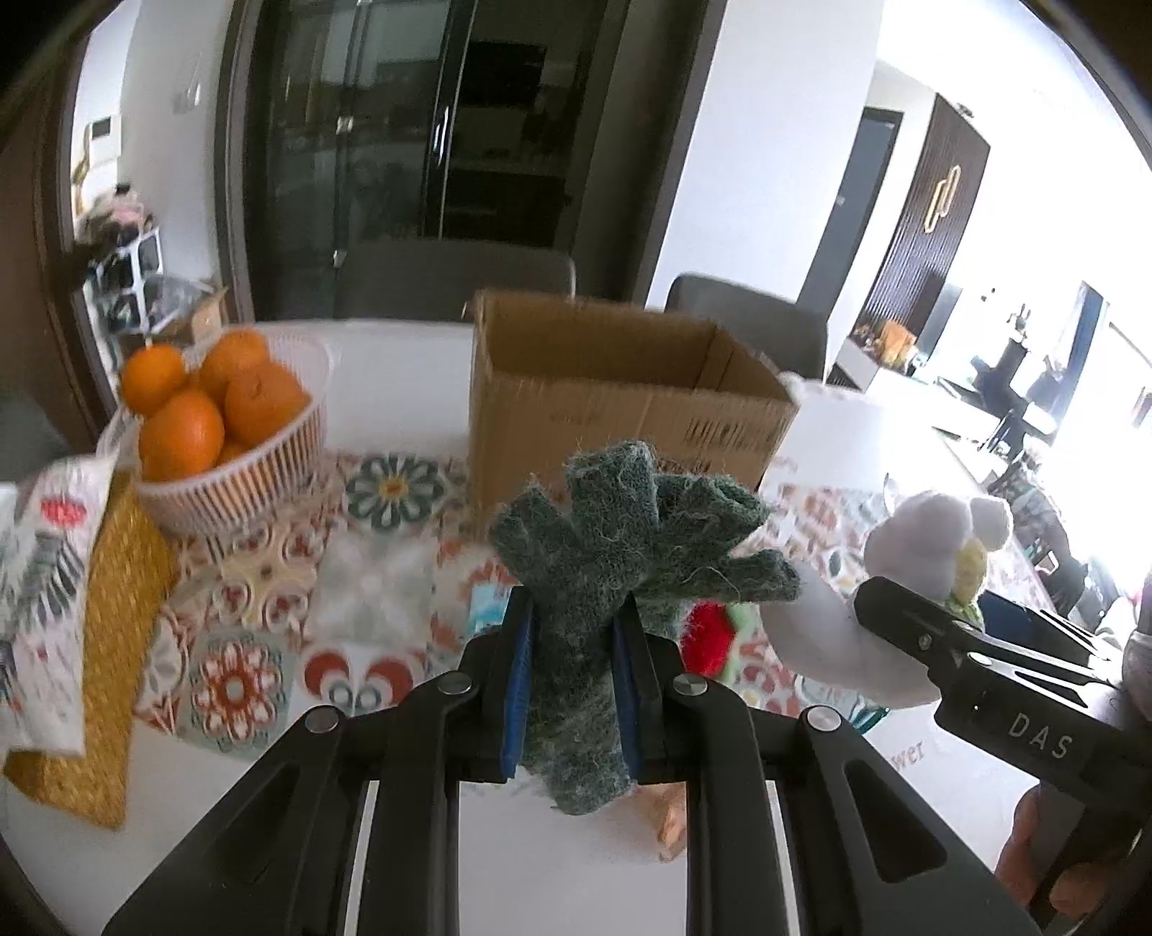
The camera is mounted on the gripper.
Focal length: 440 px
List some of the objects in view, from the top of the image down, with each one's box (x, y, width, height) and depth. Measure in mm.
- gray chair: [335, 239, 241, 82]; 578 mm
- gray chair: [666, 274, 161, 105]; 739 mm
- cardboard box: [469, 292, 328, 237]; 252 mm
- white plastic basket: [97, 327, 236, 209]; 272 mm
- orange fruit: [199, 330, 71, 78]; 287 mm
- orange fruit: [224, 361, 87, 86]; 268 mm

